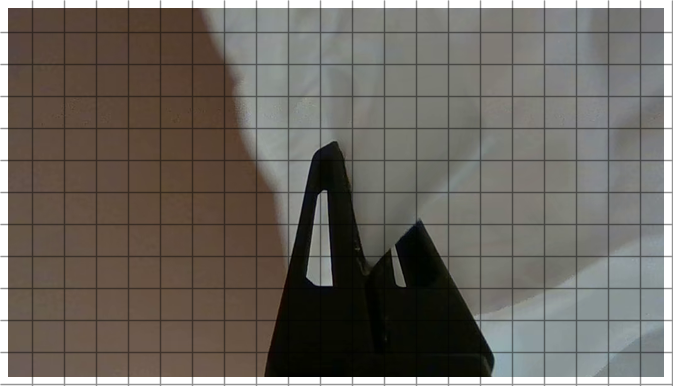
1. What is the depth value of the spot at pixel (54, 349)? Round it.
approximately 1.00 m
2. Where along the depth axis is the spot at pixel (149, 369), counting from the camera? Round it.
approximately 1.10 m
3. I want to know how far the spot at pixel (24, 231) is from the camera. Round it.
approximately 0.97 m
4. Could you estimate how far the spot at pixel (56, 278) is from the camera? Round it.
approximately 1.00 m
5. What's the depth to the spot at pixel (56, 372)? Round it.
approximately 1.00 m
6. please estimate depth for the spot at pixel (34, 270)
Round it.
approximately 0.98 m
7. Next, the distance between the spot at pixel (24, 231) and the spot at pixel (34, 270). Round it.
approximately 0.10 m
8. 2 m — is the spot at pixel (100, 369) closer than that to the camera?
yes
